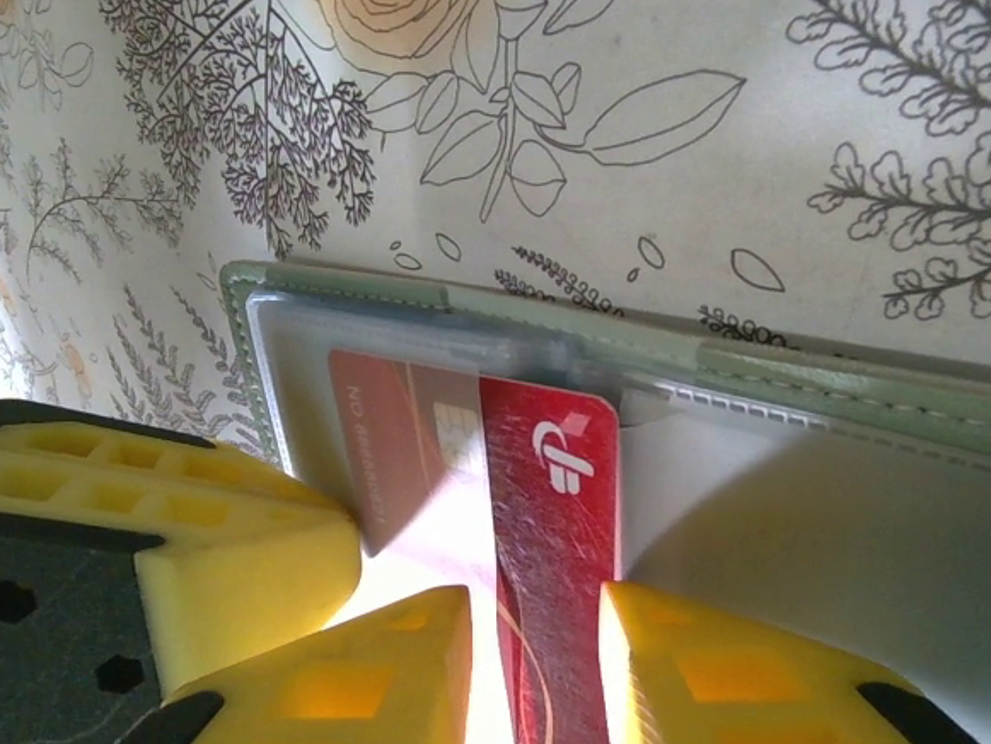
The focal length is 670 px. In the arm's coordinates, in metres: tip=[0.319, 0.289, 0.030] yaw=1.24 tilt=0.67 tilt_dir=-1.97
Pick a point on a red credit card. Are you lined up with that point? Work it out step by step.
Red credit card: pixel (551, 439)
Going straight down, the gripper lands at: (564, 588)
Gap right in the picture ≈ -0.003 m
Gap up in the picture ≈ 0.024 m
Picture right, in the arm's axes = (cos(yaw), sin(yaw)) = (cos(1.24), sin(1.24)) = (0.325, 0.946)
Picture up, in the arm's axes = (-sin(yaw), cos(yaw)) = (-0.946, 0.325)
Move = gap right × picture right + gap up × picture up = -0.003 × (0.325, 0.946) + 0.024 × (-0.946, 0.325) = (-0.024, 0.005) m
Target = tip + move = (0.319, 0.289) + (-0.024, 0.005) = (0.295, 0.294) m
Length of the move = √((-0.024)² + 0.005²) = 0.025 m
Lined up (within 0.02 m)? 0.025 ≥ 0.02, so no
